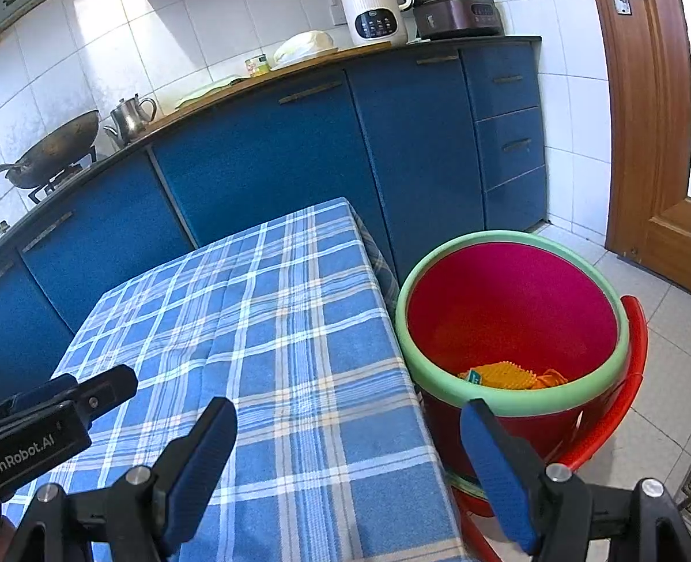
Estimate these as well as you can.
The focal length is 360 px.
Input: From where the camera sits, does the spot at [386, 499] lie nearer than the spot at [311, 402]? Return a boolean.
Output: true
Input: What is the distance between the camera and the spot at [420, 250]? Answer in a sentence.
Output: Seen from the camera, the spot at [420, 250] lies at a depth of 105.5 cm.
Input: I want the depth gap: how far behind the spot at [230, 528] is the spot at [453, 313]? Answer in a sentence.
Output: The extra depth of the spot at [453, 313] over the spot at [230, 528] is 25.9 cm.
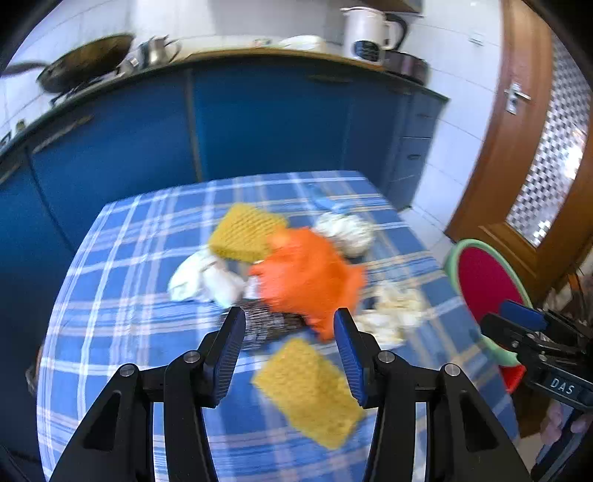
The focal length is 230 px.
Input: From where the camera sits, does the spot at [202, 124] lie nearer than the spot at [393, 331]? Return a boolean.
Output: false
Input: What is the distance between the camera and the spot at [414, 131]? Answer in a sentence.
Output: Seen from the camera, the spot at [414, 131] lies at a depth of 86.4 cm.
